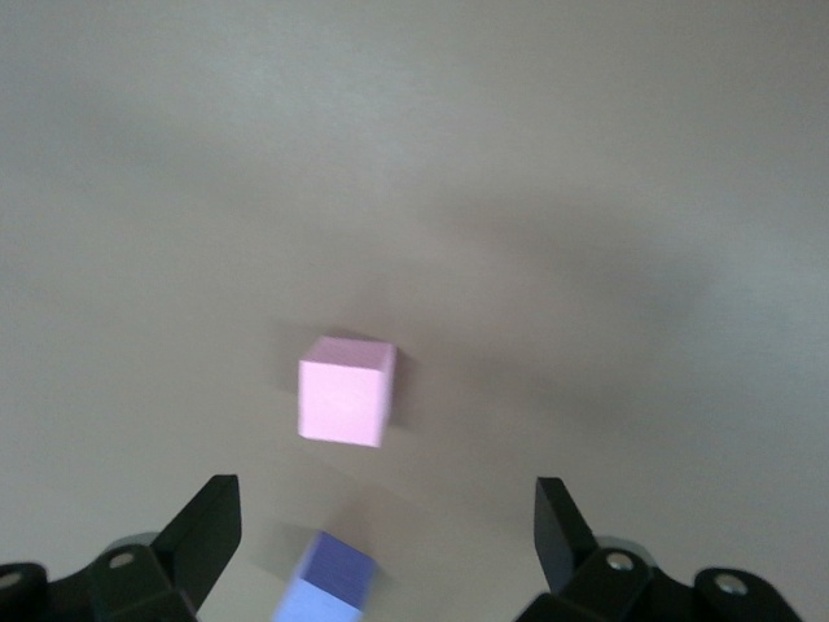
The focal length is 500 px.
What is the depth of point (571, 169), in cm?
37.1
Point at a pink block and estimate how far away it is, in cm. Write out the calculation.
Location: (346, 375)
Endpoints: (339, 441), (349, 339)
Size in pixels = √((349 - 339)² + (441 - 339)²) = 102 px
True size ≈ 8.2 cm
Depth = focal length · true size / size in pixels = 500 · 8.2 / 102 = 40.2 cm
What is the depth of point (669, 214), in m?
0.372
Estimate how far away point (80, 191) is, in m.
0.414
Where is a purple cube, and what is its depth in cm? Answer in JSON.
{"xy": [329, 583], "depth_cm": 43.6}
